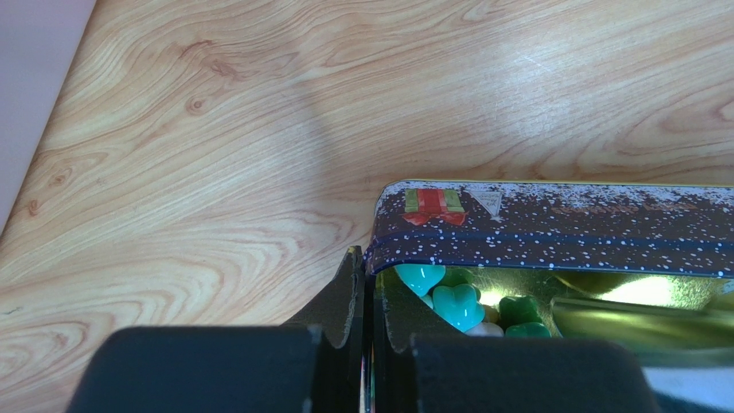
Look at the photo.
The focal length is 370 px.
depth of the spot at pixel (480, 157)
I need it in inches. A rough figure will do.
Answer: In this image, the depth of the spot at pixel (480, 157) is roughly 6in.
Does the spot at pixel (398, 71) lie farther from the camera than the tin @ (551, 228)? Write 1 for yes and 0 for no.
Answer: 1
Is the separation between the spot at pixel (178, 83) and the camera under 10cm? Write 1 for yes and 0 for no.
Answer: 0
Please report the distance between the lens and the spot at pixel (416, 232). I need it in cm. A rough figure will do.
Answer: From the viewpoint of this photo, the spot at pixel (416, 232) is 11cm away.
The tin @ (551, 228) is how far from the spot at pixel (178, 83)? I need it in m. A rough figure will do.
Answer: A straight line from the spot at pixel (178, 83) to the tin @ (551, 228) would be 0.15m long.
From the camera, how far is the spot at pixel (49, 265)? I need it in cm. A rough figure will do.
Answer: The spot at pixel (49, 265) is at a depth of 18cm.
